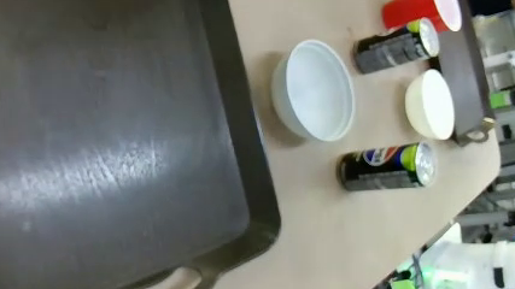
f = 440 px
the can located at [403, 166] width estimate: 1.8 inches
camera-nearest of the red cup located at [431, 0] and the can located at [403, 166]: the can
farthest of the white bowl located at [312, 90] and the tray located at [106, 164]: the white bowl
